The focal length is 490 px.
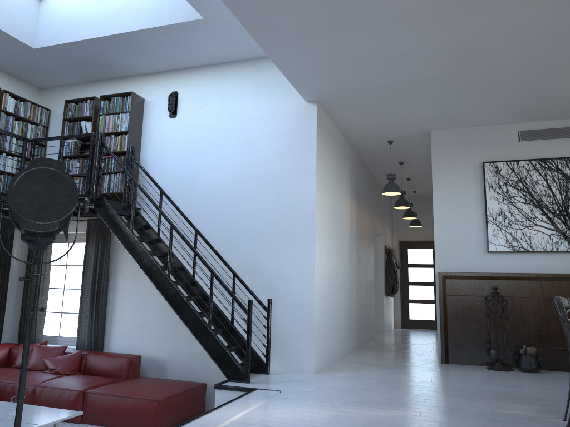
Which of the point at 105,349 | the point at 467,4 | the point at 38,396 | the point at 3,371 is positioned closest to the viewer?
the point at 467,4

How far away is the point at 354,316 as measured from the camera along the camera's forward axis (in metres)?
7.88

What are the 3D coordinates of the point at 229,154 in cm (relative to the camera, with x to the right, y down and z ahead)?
(-74, -52, 655)

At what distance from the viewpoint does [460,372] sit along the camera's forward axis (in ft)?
19.5

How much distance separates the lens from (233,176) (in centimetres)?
648

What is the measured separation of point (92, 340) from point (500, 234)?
5.72 meters

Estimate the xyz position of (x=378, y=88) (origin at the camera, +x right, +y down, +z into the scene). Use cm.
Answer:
(110, -125, 584)

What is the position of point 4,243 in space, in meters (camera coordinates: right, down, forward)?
(-4.01, 0.72, 7.04)

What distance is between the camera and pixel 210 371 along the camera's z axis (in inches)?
240

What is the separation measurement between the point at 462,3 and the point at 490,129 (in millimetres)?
3397

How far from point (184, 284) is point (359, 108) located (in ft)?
10.4

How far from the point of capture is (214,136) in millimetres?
6684

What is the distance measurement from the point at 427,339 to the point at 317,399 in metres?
6.08

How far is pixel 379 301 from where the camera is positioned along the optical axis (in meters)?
10.9

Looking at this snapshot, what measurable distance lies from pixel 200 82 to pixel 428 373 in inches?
189

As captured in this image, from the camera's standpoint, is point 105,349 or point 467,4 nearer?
point 467,4

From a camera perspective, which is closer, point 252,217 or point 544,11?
point 544,11

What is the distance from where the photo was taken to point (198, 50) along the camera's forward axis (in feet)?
21.2

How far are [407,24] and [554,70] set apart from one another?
1989 mm

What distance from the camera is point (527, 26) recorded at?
173 inches

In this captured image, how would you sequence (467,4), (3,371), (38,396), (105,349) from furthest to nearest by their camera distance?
1. (105,349)
2. (3,371)
3. (38,396)
4. (467,4)

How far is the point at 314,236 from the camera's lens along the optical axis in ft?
19.6

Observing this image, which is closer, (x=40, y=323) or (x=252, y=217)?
(x=252, y=217)
